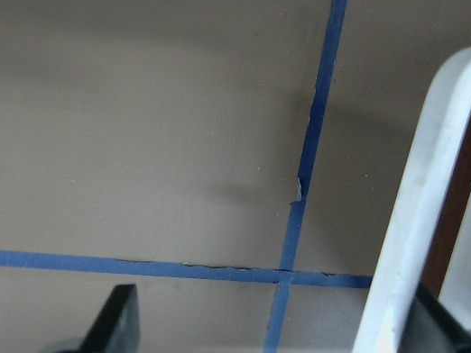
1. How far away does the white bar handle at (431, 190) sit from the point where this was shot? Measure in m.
0.136m
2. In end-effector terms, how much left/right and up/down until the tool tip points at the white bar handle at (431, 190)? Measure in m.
right 0.054m, then up 0.043m
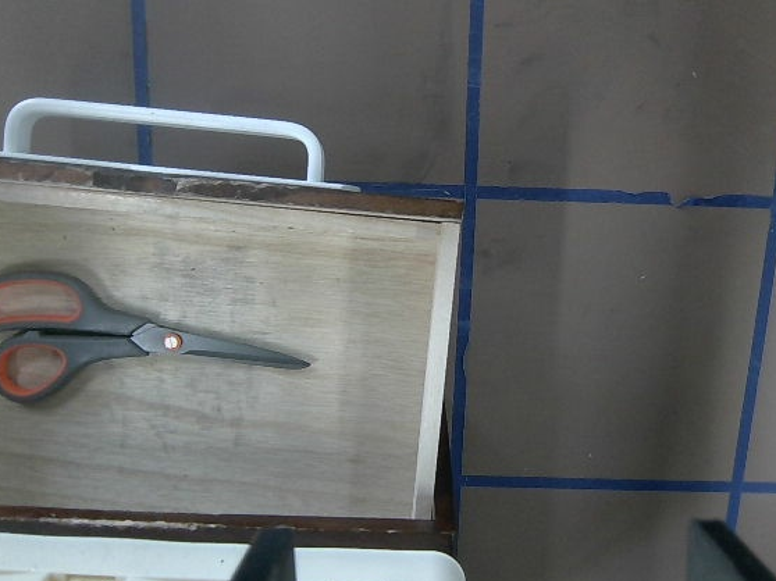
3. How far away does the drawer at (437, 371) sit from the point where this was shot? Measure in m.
0.371m
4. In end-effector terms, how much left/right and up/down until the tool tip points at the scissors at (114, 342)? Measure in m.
left 0.198m, then up 0.015m
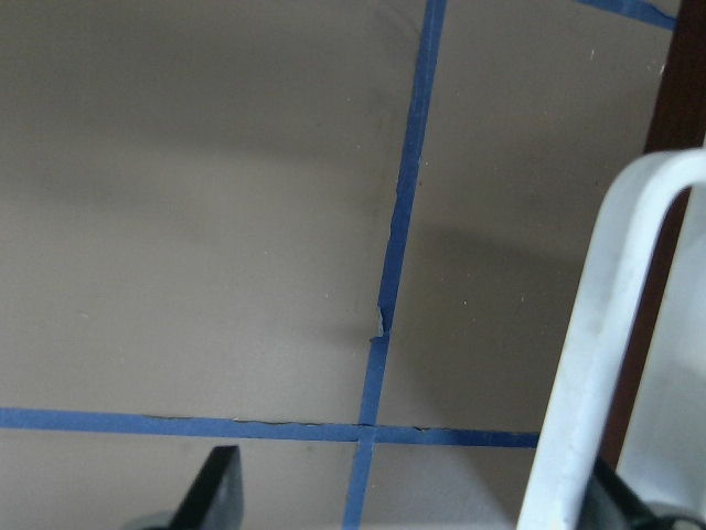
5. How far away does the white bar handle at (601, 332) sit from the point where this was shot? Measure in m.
0.132m
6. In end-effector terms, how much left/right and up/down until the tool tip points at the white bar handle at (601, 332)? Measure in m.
right 0.052m, then up 0.044m
